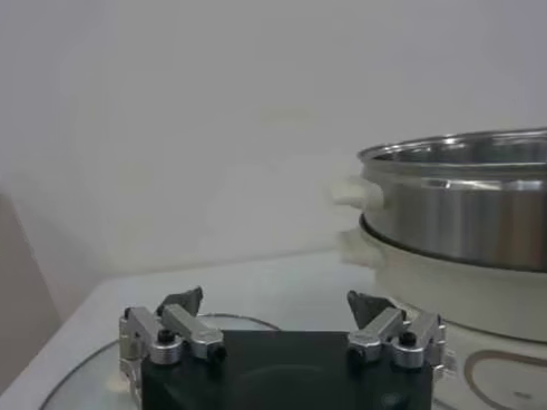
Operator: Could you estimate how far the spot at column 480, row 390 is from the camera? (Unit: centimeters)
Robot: That's 29.8 centimeters.
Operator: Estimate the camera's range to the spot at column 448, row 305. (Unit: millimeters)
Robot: Roughly 305 millimeters from the viewpoint.
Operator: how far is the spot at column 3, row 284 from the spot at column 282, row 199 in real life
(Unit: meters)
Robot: The distance is about 0.593 meters.
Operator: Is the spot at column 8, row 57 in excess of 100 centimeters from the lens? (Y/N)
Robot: N
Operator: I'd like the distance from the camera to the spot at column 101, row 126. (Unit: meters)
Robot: It's roughly 0.663 meters from the lens.
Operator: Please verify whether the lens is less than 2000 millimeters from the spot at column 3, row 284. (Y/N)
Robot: Y
